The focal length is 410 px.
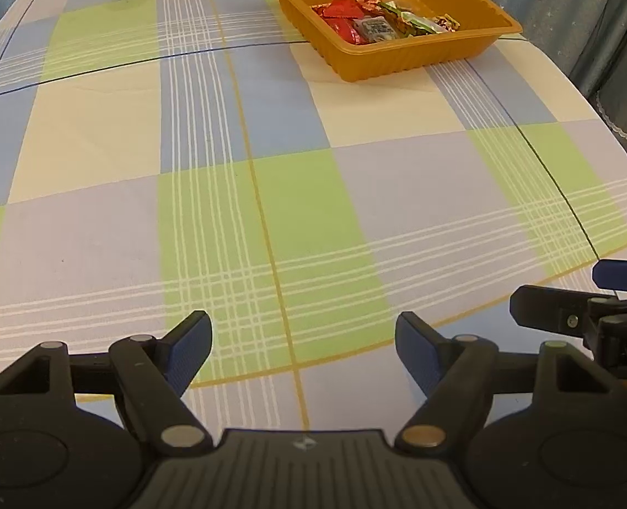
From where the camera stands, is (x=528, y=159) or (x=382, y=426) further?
(x=528, y=159)

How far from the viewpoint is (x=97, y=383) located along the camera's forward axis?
0.290 ft

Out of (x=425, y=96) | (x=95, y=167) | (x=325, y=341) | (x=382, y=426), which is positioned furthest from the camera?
(x=425, y=96)

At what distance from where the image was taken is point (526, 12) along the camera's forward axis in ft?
3.45

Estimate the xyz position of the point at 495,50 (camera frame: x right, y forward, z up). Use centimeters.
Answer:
(25.6, 48.2, 27.7)

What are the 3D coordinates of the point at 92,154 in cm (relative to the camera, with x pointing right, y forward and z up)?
(-19.8, 32.4, 8.7)

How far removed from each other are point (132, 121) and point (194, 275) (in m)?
0.18

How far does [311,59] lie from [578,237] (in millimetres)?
335

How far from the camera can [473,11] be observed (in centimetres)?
45.0

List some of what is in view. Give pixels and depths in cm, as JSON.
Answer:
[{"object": "snacks", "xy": [381, 22], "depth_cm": 43.1}]

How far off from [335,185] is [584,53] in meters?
1.37

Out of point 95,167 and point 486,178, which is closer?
point 95,167

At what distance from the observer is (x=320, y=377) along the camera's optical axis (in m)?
0.26

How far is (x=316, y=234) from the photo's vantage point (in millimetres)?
308

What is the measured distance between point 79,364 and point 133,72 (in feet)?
1.29

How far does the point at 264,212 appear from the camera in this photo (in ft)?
1.02

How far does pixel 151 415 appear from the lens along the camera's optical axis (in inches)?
2.64

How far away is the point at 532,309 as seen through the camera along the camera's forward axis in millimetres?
170
